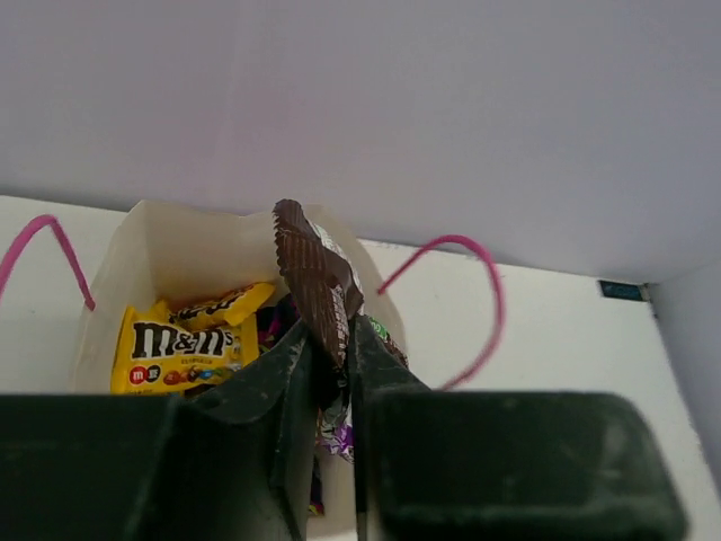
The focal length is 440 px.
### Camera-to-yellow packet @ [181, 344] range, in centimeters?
32.7

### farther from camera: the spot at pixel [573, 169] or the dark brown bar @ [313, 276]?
spot at pixel [573, 169]

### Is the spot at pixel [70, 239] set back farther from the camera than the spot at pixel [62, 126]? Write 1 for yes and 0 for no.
1

